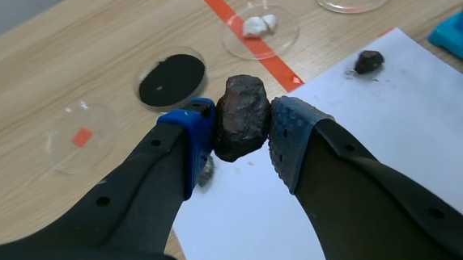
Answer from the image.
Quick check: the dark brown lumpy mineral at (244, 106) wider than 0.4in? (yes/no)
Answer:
Yes
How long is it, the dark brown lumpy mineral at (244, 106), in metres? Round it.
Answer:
That's around 0.04m.
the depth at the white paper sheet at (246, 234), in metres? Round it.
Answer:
The camera is 0.26m from the white paper sheet at (246, 234).
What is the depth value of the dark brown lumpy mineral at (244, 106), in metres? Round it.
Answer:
About 0.14m from the camera.
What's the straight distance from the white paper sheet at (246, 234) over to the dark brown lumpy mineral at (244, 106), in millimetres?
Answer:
Somewhere around 165mm.
